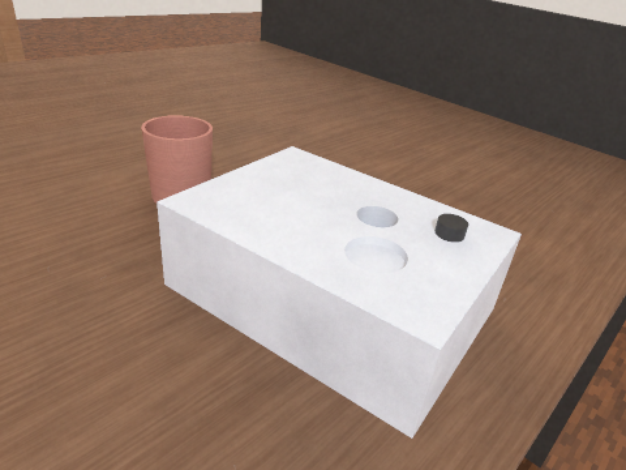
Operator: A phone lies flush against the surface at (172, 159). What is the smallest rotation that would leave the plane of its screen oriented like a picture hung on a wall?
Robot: 2 deg
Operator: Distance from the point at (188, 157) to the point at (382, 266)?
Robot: 223 mm
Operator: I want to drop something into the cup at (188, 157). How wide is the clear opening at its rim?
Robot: 56 mm
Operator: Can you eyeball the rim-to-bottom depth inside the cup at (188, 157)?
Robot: 66 mm
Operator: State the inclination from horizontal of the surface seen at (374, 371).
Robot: 90 deg
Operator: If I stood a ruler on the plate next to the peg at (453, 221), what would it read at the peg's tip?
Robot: 10 mm
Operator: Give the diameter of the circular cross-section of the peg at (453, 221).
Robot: 21 mm
